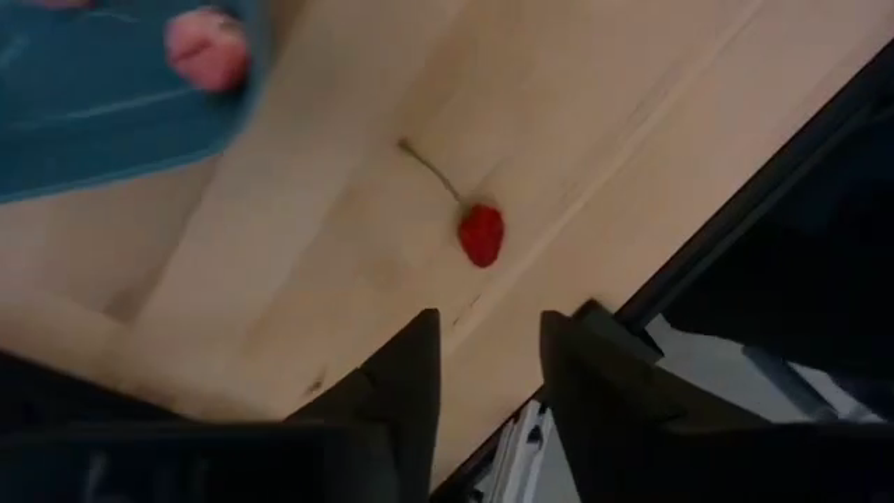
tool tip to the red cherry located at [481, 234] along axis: 0.093 m
